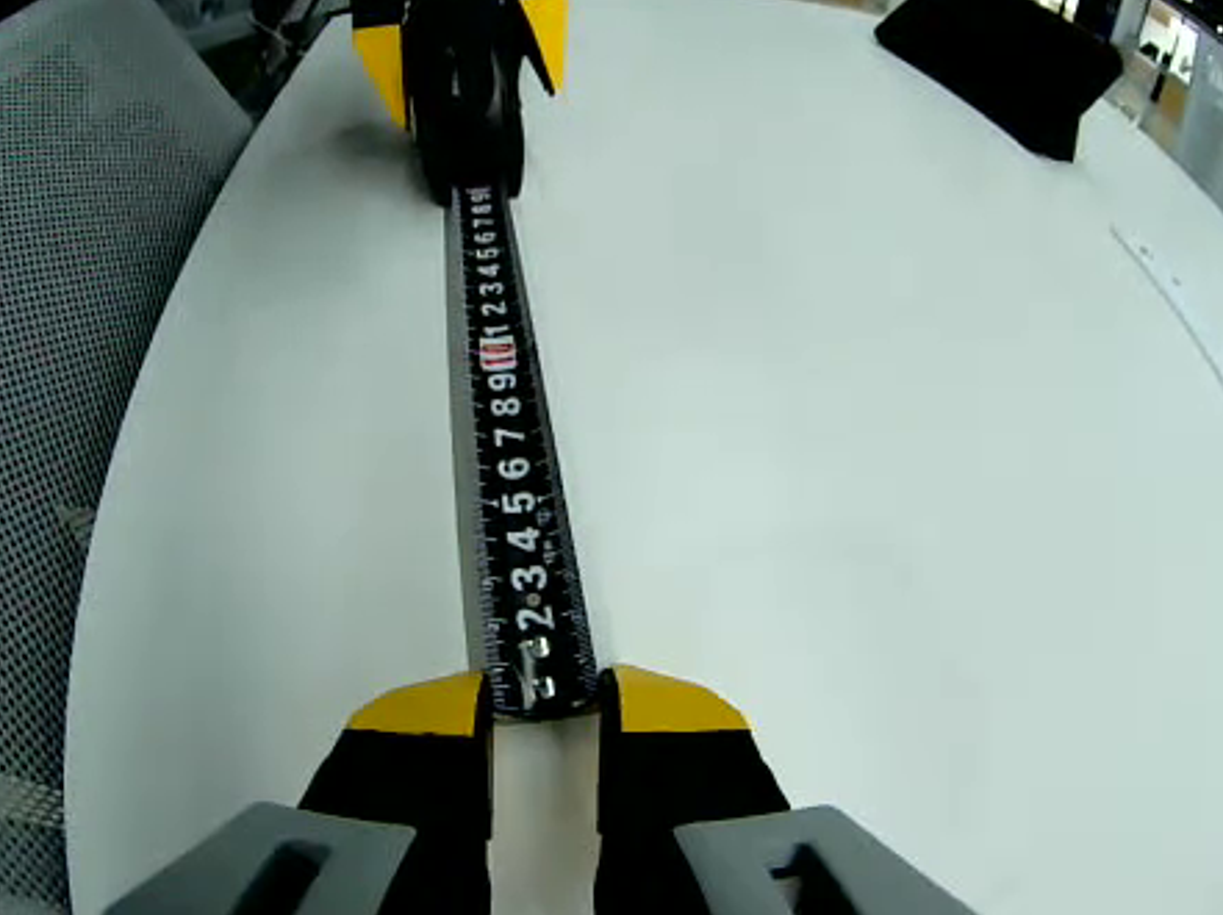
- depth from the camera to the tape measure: 0.119 m.
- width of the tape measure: 0.028 m.
